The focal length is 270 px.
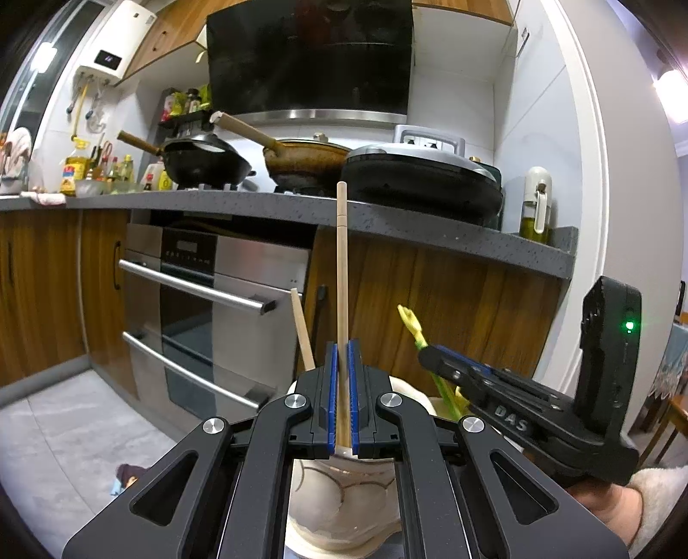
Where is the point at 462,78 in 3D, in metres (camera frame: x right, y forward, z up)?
(0.494, 0.772, 0.858)

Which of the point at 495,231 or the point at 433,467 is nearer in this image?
the point at 433,467

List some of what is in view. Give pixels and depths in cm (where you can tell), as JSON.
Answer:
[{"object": "black lidded pan", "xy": [420, 181], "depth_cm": 33.2}, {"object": "wooden chopstick", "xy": [342, 275]}, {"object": "cream ceramic holder", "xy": [340, 498], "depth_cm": 9.9}, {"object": "steel oven", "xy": [216, 302]}, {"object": "grey counter", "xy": [259, 201], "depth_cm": 41.4}]

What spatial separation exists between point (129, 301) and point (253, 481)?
0.815 metres

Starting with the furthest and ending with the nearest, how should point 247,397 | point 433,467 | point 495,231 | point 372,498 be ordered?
point 247,397 → point 495,231 → point 372,498 → point 433,467

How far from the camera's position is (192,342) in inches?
20.94

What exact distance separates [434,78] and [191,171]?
1.014m

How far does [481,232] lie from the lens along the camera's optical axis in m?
0.342

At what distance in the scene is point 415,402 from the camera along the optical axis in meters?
0.076

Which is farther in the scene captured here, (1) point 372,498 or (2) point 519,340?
(2) point 519,340

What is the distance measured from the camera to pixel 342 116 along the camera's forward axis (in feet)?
2.820

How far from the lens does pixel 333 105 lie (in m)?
0.847

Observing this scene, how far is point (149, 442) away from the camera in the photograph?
60.0 cm

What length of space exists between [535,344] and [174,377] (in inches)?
32.52

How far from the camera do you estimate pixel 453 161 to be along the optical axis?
325 mm

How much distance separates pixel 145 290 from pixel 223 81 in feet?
3.157

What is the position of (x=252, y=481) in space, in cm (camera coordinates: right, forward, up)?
(-2.0, 4.4, -4.4)

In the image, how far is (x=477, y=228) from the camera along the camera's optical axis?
0.343 meters
